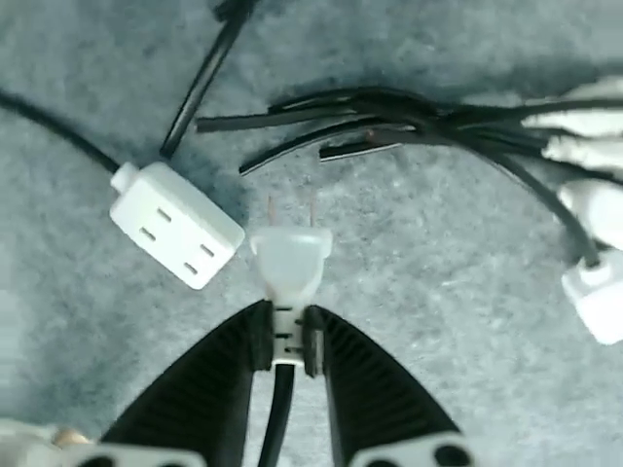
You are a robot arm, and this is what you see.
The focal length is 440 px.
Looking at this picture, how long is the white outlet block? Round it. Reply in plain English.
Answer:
I'd put the white outlet block at 6 cm.
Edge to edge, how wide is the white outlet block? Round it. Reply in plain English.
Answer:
Close to 3 cm.
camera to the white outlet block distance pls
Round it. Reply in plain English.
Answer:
The depth is 18 cm.
